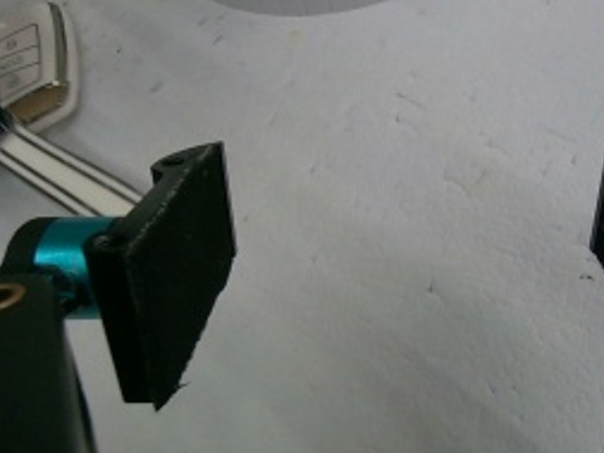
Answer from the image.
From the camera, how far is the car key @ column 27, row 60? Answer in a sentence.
The car key @ column 27, row 60 appears at a camera distance of 21.5 centimetres.
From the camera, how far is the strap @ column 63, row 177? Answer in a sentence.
The strap @ column 63, row 177 appears at a camera distance of 18.5 centimetres.
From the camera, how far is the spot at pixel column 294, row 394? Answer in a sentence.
The spot at pixel column 294, row 394 appears at a camera distance of 14.8 centimetres.
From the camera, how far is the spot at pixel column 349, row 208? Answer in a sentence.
The spot at pixel column 349, row 208 appears at a camera distance of 17.0 centimetres.
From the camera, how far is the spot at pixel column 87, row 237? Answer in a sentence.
The spot at pixel column 87, row 237 appears at a camera distance of 8.5 centimetres.
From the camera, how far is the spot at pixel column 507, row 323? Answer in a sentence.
The spot at pixel column 507, row 323 appears at a camera distance of 14.1 centimetres.
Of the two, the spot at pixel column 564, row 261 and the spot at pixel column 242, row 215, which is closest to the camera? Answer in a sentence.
Of the spot at pixel column 564, row 261 and the spot at pixel column 242, row 215, the camera is closer to the spot at pixel column 564, row 261.
